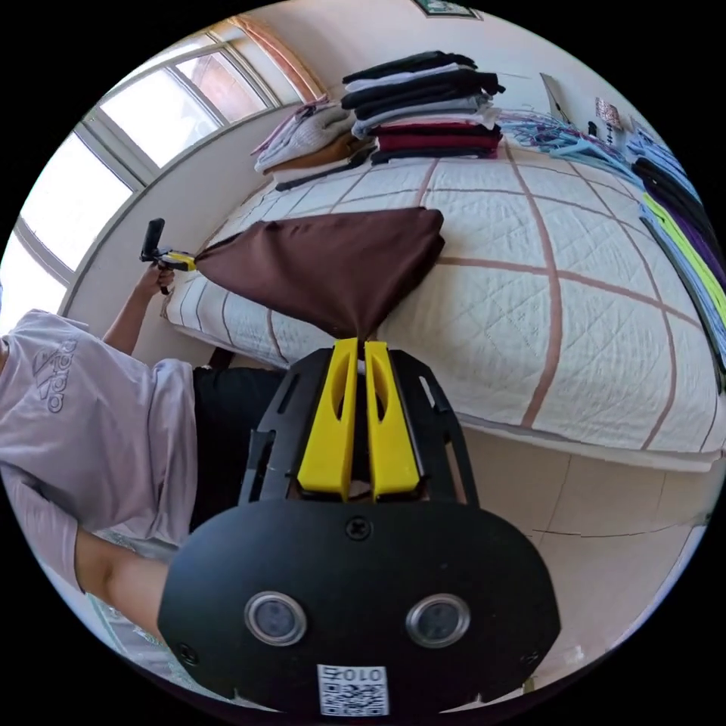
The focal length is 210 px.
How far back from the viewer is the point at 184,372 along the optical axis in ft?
1.30

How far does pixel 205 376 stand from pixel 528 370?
0.57 metres

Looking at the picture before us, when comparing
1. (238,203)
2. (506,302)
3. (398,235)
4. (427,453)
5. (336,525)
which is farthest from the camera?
(238,203)

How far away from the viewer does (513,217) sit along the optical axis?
0.22 metres

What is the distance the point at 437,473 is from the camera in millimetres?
62

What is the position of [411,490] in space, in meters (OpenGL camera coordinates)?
(0.016, -0.037, -0.061)

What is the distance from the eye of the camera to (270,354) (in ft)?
1.36

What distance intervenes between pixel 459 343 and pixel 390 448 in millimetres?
177

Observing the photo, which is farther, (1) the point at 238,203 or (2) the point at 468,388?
(1) the point at 238,203

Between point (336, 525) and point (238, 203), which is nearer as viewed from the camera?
point (336, 525)

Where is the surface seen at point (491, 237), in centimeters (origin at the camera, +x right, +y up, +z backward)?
(17.1, 18.0, -21.9)

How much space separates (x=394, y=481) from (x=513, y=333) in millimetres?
202

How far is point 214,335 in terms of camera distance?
1.752ft

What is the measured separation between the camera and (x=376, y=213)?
27.6 centimetres

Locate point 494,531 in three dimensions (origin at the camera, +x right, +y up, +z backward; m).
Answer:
(0.036, -0.043, -0.042)

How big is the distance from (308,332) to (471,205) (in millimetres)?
339

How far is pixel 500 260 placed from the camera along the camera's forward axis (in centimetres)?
20.4

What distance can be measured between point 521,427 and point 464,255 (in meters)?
0.22

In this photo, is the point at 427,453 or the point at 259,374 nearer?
the point at 427,453

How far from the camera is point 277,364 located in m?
0.43

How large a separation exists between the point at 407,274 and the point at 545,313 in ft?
0.53

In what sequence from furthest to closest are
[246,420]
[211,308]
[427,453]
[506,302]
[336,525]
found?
[211,308] → [246,420] → [506,302] → [427,453] → [336,525]

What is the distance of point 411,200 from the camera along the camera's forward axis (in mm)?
305
